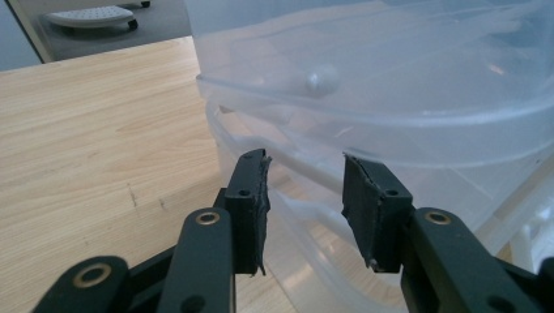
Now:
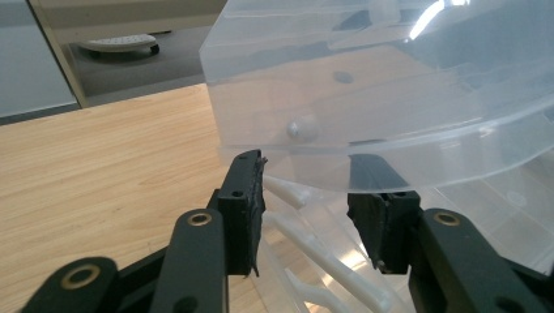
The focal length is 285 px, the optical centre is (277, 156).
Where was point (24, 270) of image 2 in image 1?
out of view
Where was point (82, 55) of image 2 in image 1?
[55, 32]
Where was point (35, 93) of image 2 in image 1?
[5, 69]
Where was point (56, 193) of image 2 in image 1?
[27, 141]
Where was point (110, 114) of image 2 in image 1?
[82, 66]
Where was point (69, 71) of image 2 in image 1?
[41, 45]
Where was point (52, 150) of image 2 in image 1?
[20, 101]
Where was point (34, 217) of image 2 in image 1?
[3, 163]
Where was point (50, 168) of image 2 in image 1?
[18, 118]
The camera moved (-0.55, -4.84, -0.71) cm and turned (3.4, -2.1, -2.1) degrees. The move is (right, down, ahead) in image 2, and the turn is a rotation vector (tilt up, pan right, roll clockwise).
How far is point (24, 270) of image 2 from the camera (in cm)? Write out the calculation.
In image 1: out of view, so can't triangulate
Depth ≈ 24.7 cm
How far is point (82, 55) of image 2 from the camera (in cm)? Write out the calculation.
In image 1: (55, 32)
Lens distortion: small
With the camera's turn undone = (55, 32) rotated by (-3.4, 2.1, 2.1) degrees = (80, 47)
Parallax in y = 47 − 55 = -8 px, too small to triangulate
Depth ≈ 170.0 cm
